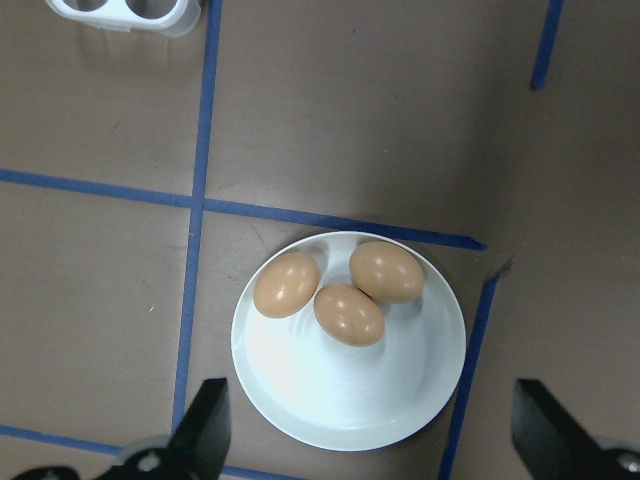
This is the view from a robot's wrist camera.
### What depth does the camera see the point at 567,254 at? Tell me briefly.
That's 13.9 inches.

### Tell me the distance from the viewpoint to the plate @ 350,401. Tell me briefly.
15.1 inches, roughly.

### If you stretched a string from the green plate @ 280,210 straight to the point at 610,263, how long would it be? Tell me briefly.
I can't tell, because I don't see any green plate.

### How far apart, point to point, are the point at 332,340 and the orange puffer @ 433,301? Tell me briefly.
This image doesn't seem to have an orange puffer in it.

